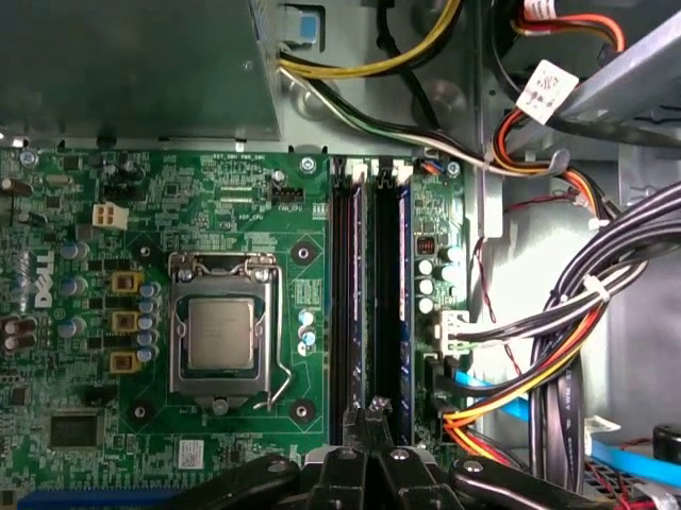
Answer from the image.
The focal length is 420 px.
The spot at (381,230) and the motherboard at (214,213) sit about 8.1 centimeters from each other.
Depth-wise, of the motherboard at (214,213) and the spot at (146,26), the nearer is the spot at (146,26).
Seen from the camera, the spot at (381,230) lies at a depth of 20.0 centimeters.
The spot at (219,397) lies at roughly 19.5 centimeters from the camera.
